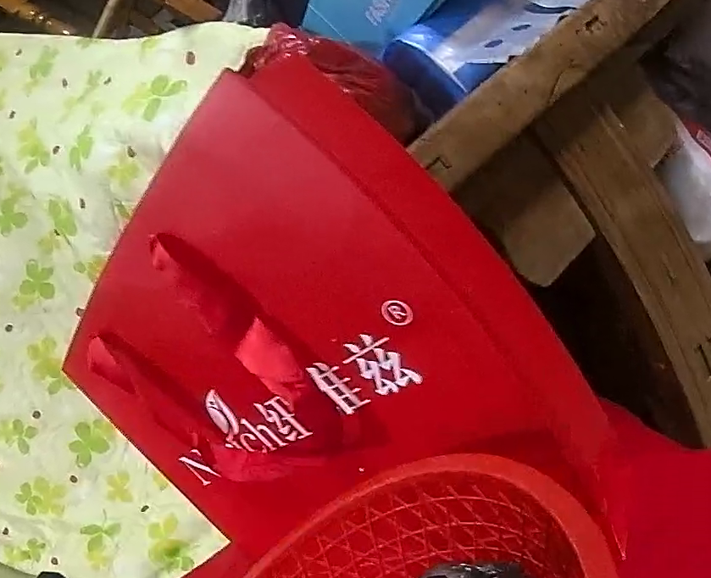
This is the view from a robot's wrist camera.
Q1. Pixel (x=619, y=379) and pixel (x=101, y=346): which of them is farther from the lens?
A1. pixel (x=619, y=379)

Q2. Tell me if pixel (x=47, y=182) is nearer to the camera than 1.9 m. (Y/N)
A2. Y

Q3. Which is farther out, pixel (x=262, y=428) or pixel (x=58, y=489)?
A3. pixel (x=58, y=489)

